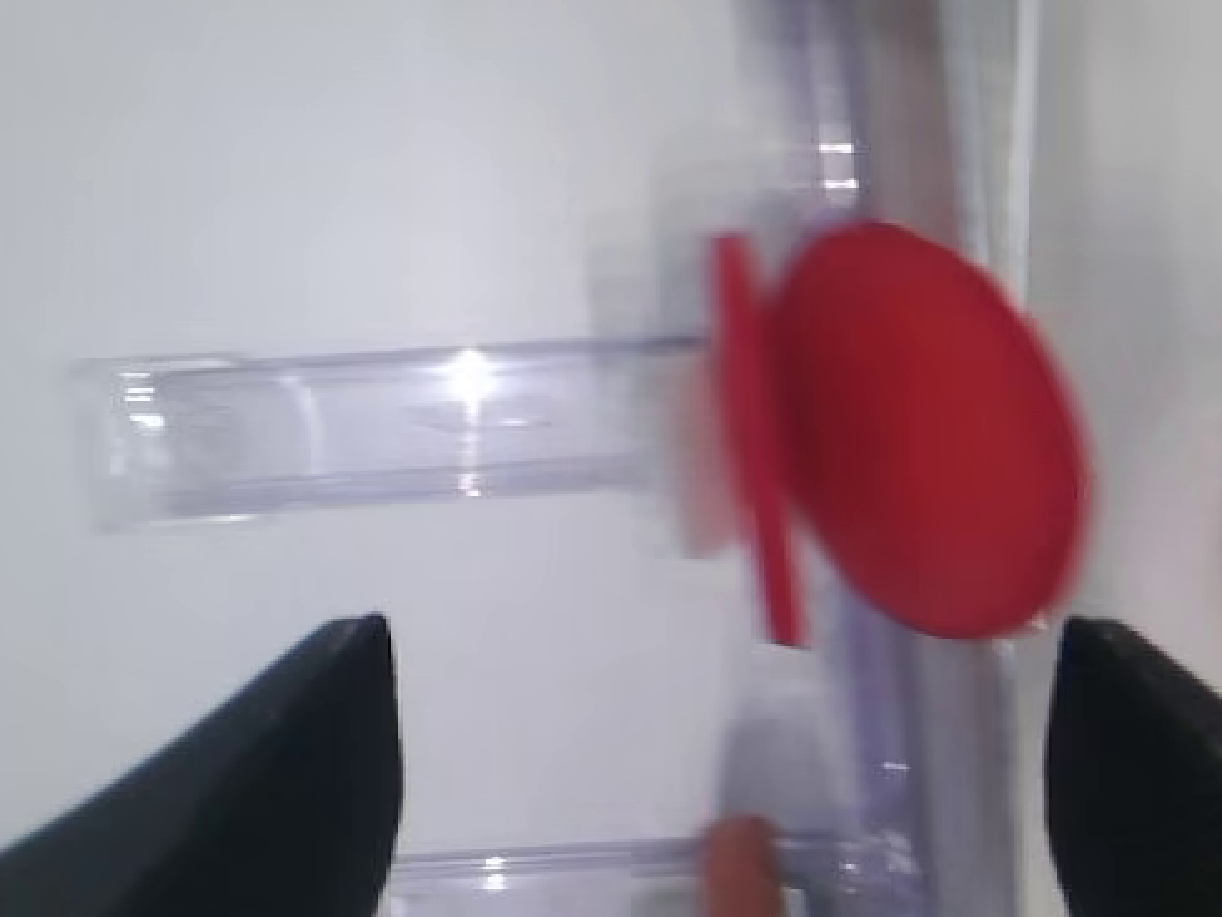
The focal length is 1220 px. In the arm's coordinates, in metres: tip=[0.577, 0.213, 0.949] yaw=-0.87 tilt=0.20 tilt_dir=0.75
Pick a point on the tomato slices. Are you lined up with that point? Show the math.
Tomato slices: pixel (922, 464)
Going straight down, the gripper lands at: (720, 448)
Gap right in the image ≈ 0.035 m
Gap up in the image ≈ -0.002 m
Image right, in the arm's axes = (cos(yaw), sin(yaw)) = (cos(-0.87), sin(-0.87)) = (0.645, -0.764)
Image up, in the arm's axes = (-sin(yaw), cos(yaw)) = (0.764, 0.645)
Move = gap right × image right + gap up × image up = 0.035 × (0.645, -0.764) + (-0.002) × (0.764, 0.645) = (0.021, -0.028) m
Target = tip + move = (0.577, 0.213) + (0.021, -0.028) = (0.598, 0.185) m
Length of the move = √(0.021² + (-0.028)²) = 0.035 m
Lined up (within 0.02 m)? 0.035 ≥ 0.02, so no
